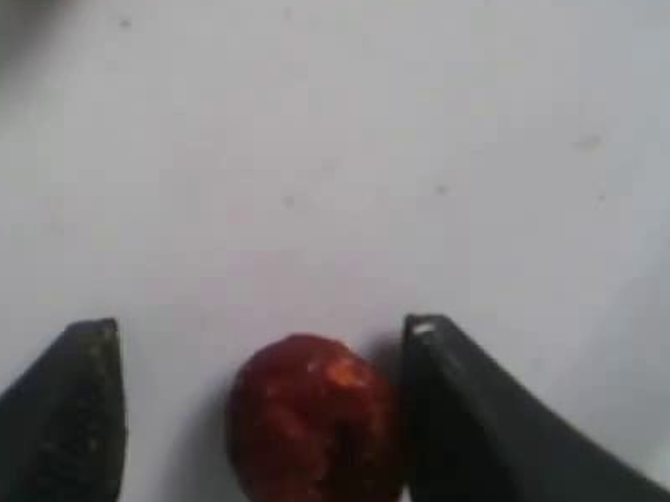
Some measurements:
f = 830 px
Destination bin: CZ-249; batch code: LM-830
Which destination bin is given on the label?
The destination bin is CZ-249.
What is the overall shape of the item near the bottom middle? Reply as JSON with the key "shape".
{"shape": "rounded"}
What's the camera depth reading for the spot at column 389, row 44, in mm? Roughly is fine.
115
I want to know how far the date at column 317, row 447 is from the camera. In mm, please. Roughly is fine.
110
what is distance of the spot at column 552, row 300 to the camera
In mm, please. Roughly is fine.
130
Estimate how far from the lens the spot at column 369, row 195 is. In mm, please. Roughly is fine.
122
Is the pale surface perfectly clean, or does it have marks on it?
It has marks on it, with several small dark specks scattered about.
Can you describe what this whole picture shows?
A shiny, dark red, rounded object sits near the bottom of the view between two dark gripper fingers. Beneath it is a pale, whitish surface dotted with small specks, and the whole image is rather blurry.
